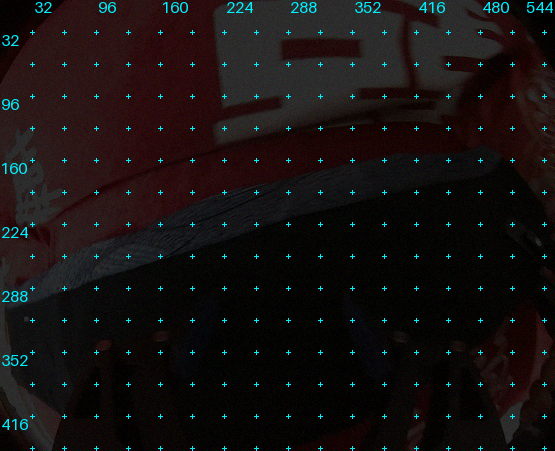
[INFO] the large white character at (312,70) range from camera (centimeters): 12.5
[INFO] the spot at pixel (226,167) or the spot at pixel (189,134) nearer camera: spot at pixel (189,134)
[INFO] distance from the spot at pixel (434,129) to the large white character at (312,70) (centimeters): 20.0
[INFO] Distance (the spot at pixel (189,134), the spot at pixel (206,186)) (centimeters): 5.1
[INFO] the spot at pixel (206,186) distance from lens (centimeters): 18.4
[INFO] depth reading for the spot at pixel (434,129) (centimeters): 20.1
